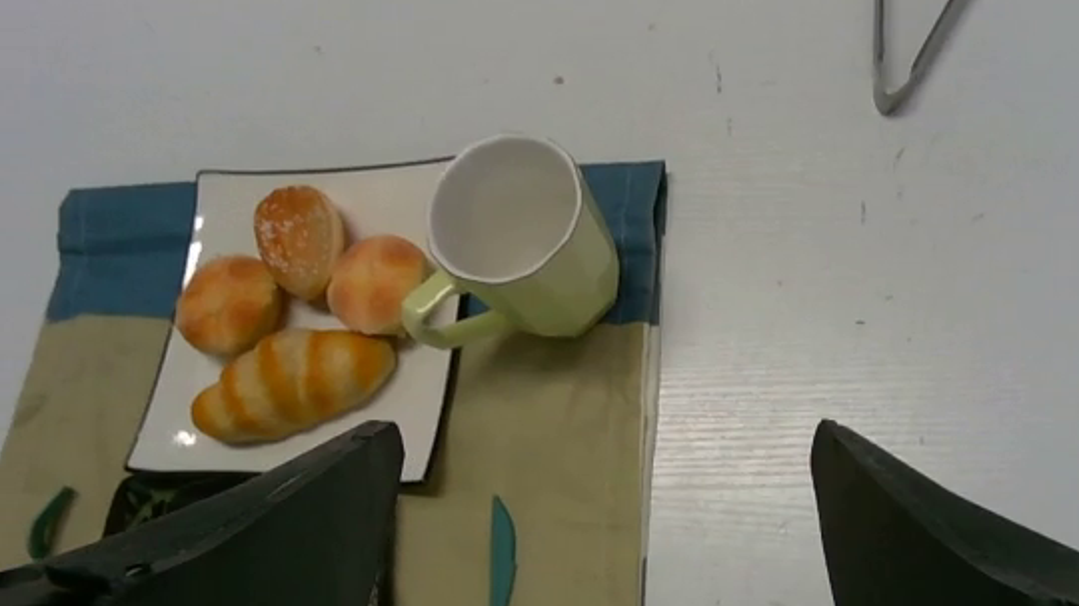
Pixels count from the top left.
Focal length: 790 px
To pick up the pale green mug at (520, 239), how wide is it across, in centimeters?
8.9 cm
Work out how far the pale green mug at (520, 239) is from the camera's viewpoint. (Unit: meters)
0.433 m
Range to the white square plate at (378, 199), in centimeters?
52.3 cm
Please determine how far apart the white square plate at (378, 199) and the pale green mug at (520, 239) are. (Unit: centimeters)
14.7 cm
